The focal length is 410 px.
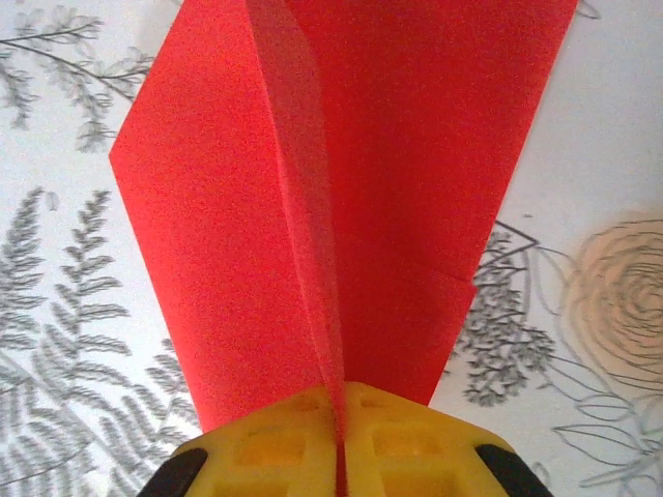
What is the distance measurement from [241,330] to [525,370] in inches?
2.63

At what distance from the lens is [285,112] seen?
0.10 metres

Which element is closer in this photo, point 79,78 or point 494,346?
point 494,346

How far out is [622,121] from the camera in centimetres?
9.5

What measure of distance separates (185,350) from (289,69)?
0.07m

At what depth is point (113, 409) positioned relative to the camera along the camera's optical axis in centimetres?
10.2

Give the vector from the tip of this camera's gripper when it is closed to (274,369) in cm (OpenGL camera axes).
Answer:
(-1.6, 0.7, -0.3)

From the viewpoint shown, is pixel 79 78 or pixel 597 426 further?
pixel 79 78

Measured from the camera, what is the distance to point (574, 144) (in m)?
0.10

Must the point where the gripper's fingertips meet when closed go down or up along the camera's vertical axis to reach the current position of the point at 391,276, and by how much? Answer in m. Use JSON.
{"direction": "up", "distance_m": 0.029}

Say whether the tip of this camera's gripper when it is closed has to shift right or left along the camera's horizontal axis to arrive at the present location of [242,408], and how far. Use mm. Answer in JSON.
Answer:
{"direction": "left", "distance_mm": 23}

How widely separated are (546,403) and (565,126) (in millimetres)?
65

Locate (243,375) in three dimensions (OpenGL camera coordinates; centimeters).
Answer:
(-2.2, -3.0, -9.7)

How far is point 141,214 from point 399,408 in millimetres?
79

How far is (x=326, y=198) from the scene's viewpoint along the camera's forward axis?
96 millimetres

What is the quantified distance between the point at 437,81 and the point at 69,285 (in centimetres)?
10.8

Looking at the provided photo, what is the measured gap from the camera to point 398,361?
9.3 cm

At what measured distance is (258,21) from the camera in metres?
0.10

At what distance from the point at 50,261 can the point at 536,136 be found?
0.13 meters

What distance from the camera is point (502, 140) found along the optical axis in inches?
3.76

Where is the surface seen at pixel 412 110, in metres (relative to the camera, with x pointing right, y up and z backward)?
(0.019, 0.033, -0.096)

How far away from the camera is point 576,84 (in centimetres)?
9.7

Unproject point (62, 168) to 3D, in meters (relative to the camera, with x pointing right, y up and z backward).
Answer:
(-0.075, 0.022, -0.111)

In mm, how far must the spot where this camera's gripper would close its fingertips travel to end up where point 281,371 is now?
15
